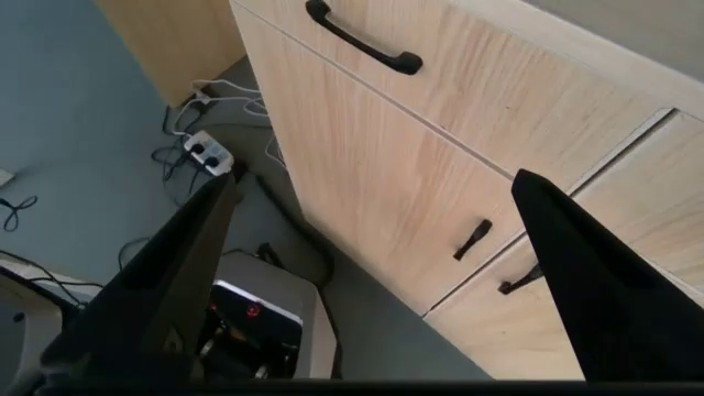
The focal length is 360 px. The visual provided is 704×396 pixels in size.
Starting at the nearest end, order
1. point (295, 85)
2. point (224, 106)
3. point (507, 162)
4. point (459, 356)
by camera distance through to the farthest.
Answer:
point (507, 162), point (295, 85), point (459, 356), point (224, 106)

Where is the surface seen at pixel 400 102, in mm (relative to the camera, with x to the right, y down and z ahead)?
(50, -98, 374)

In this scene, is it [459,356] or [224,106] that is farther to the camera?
[224,106]

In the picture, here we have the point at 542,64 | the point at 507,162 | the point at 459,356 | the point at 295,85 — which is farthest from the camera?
the point at 459,356

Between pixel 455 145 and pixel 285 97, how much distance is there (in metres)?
0.306

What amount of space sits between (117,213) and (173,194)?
0.197 metres

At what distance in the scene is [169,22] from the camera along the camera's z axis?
1.204 m

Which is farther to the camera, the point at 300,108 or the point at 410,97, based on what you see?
the point at 300,108

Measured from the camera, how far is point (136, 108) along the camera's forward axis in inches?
53.57

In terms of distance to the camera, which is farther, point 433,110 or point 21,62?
point 21,62

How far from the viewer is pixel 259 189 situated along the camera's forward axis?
1222mm

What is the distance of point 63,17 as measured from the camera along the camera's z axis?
1558 millimetres

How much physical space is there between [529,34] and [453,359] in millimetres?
956

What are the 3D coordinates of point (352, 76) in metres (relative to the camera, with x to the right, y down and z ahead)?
(-0.001, -0.133, 0.397)

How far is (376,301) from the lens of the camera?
3.496ft

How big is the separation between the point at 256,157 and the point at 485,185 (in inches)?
39.62

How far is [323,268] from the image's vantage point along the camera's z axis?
111.2 cm

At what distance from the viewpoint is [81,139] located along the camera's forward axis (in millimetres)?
1321

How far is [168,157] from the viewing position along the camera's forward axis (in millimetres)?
1273

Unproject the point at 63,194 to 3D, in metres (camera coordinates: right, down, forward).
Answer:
(-1.012, -0.010, 1.244)

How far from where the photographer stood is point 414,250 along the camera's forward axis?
0.710 metres

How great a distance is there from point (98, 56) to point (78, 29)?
20.4 centimetres

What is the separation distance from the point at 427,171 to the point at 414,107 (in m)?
0.103
